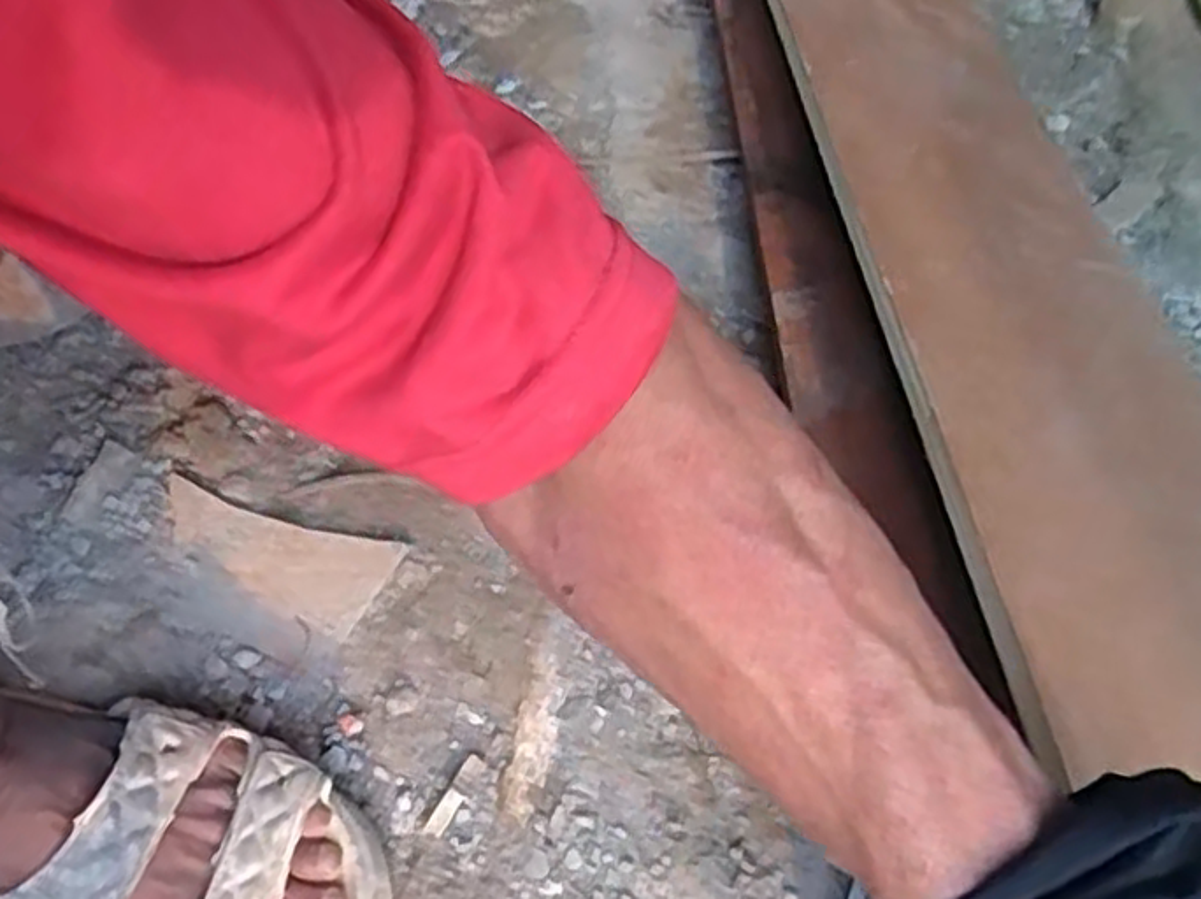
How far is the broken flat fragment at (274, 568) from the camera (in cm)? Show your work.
Endpoints: (168, 484), (406, 556)
True span ≈ 14.0 cm
Apparent span = √((406 - 168)² + (556 - 484)²) = 249 px
Focal length ≈ 1000 px
Depth = focal length × true span / apparent span = 1000 × 14.0 / 249 = 56.2 cm
